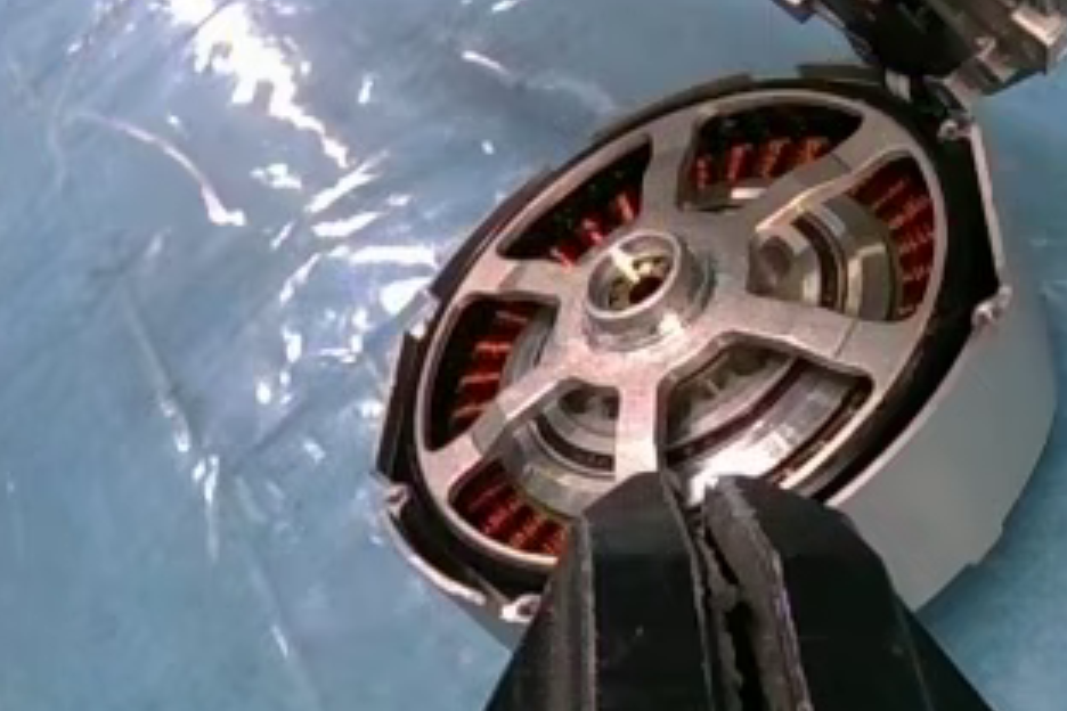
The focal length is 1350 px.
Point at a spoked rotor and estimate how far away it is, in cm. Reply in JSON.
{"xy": [665, 319], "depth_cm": 16.6}
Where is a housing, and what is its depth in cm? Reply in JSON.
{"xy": [966, 446], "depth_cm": 14.9}
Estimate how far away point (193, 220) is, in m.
0.322
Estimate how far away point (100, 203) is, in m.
0.357
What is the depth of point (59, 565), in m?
0.263
